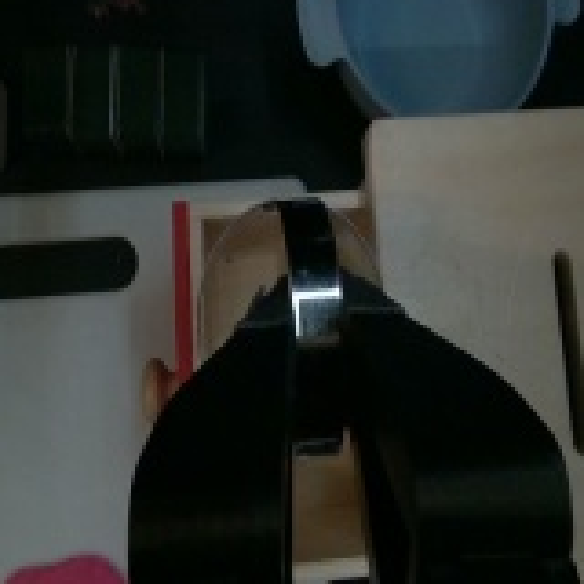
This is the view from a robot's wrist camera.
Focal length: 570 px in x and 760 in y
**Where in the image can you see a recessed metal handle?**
Can't see any recessed metal handle.

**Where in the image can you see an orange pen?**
Not found.

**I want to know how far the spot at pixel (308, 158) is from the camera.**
33.8 cm.

